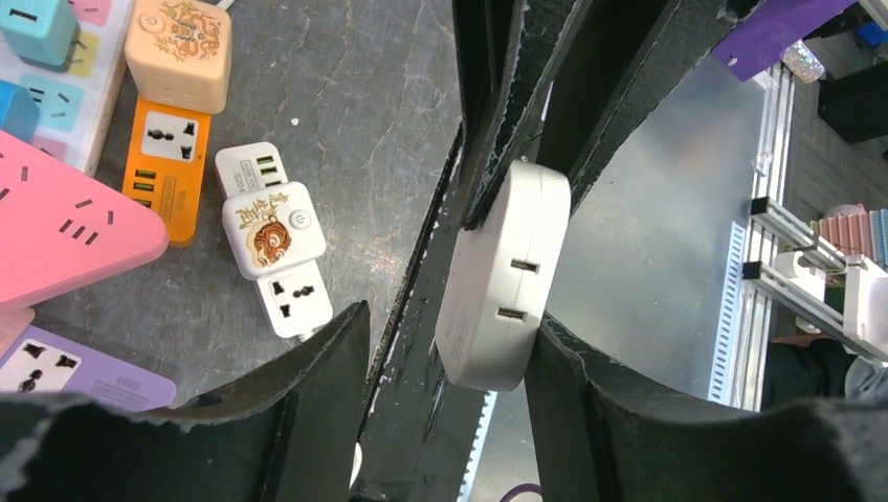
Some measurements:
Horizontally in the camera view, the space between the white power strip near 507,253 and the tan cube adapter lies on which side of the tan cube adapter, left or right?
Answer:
right
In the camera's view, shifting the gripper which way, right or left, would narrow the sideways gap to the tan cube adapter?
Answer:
left
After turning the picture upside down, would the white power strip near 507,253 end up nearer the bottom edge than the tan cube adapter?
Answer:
no
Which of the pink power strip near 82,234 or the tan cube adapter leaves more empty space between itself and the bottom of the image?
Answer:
the tan cube adapter
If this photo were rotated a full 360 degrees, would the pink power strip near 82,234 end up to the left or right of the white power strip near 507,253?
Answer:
left
